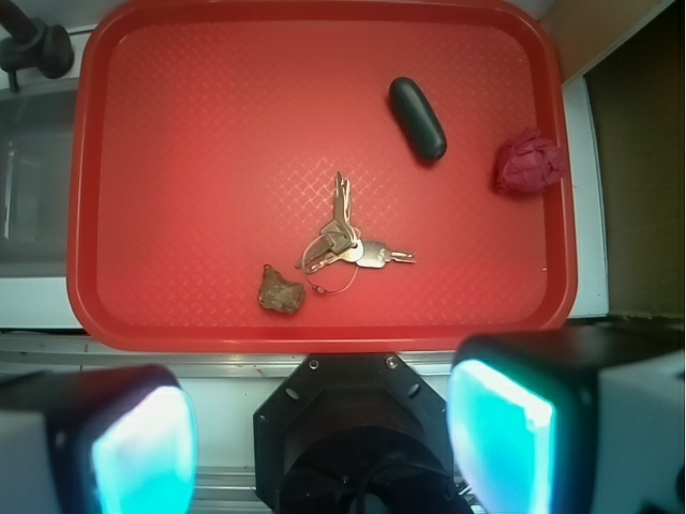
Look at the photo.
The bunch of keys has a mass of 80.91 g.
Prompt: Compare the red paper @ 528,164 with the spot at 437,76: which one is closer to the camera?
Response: The red paper @ 528,164

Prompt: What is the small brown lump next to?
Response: The small brown lump is next to the keys, on the tray.

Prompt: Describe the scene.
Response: A red tray seen from above holds a few small, spread-out items, including a bunch of keys and a dark rounded object. Part of a sink and faucet shows at the left, and a brown panel is at the right. Black gripper parts with bright cyan-lit areas appear along the bottom.

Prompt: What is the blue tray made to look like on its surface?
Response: The tray is red, not blue, and its surface has a fine textured pattern.

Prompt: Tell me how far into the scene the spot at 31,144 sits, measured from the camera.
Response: ~292 millimetres

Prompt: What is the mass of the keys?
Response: 80.91 g

